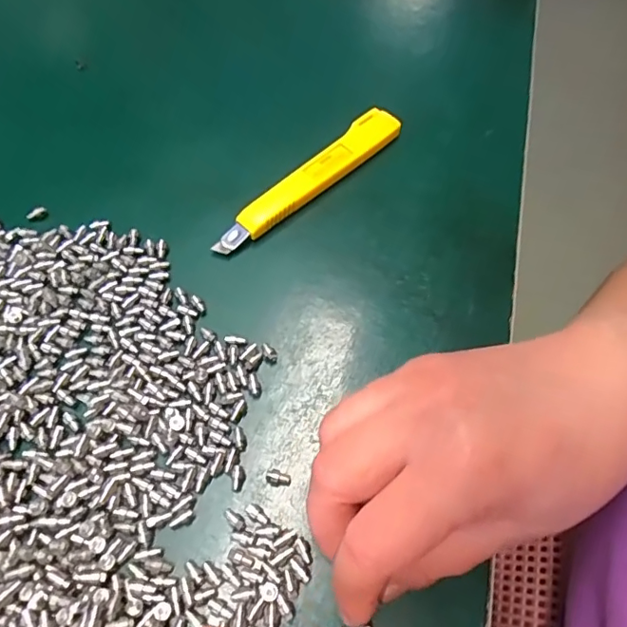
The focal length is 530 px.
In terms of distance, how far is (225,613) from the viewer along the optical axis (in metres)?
0.20

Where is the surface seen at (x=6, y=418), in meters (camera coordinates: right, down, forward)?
(-0.132, 0.045, 0.229)

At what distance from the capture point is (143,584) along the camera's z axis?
0.20 m

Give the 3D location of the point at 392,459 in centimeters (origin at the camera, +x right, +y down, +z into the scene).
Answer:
(2.6, 4.7, 17.1)

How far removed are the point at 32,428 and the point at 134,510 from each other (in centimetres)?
5.9

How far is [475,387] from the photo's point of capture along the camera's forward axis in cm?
17.6

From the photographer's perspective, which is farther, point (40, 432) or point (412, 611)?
point (40, 432)

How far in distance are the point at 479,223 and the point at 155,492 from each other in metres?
0.21

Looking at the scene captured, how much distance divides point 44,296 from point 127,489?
106mm

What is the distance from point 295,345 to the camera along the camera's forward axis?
9.95 inches

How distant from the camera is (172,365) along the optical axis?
0.24 meters

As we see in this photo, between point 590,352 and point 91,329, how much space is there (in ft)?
0.70

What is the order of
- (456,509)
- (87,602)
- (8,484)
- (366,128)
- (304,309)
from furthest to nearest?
(366,128), (304,309), (8,484), (87,602), (456,509)

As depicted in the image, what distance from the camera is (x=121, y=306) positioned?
25.8 centimetres

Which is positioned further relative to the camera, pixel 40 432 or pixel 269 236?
pixel 269 236

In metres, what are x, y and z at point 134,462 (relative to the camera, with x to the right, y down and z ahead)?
(-0.075, 0.062, 0.222)

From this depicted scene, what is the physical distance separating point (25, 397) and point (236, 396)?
0.304 feet

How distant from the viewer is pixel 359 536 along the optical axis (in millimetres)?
169

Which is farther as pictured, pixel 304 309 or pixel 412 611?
pixel 304 309

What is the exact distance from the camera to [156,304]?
258 mm

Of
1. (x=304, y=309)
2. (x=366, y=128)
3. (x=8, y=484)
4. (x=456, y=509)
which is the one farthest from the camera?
(x=366, y=128)

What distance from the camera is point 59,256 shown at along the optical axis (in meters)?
0.27

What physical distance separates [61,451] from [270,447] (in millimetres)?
88
